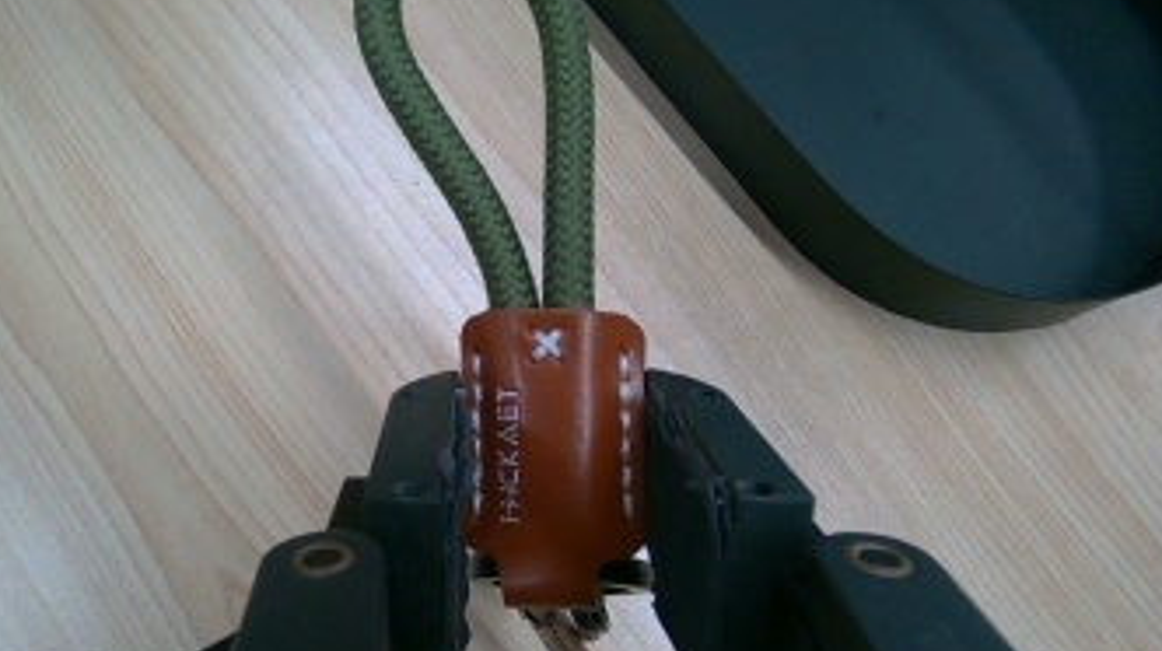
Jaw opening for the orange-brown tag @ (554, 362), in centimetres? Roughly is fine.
2cm.

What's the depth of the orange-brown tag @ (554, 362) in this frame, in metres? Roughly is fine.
0.09m.

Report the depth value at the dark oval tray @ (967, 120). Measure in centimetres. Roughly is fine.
23cm.

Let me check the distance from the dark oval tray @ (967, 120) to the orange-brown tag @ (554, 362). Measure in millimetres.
215mm.

